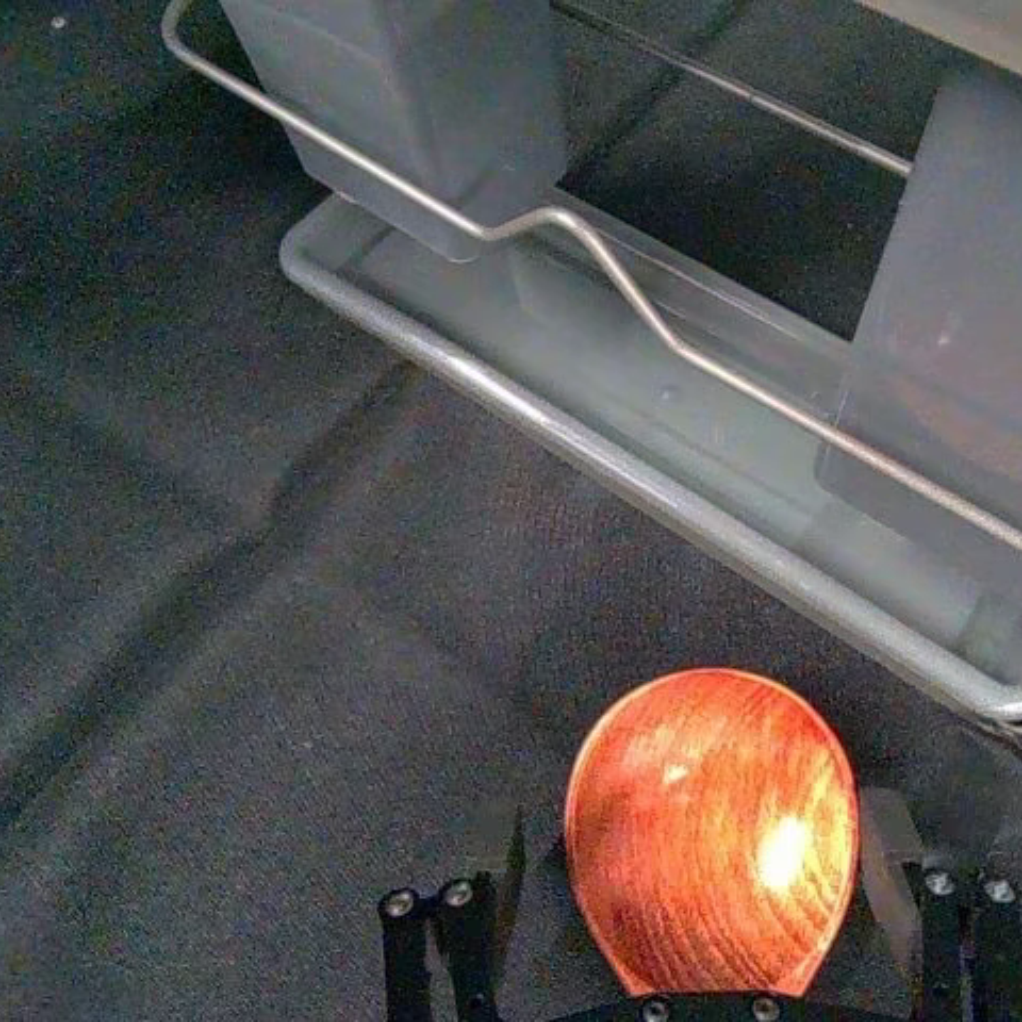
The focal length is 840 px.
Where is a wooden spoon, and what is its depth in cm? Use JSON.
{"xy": [712, 839], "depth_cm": 17.4}
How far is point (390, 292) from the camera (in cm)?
24.0
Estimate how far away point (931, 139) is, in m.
0.097
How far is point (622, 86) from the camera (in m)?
0.284
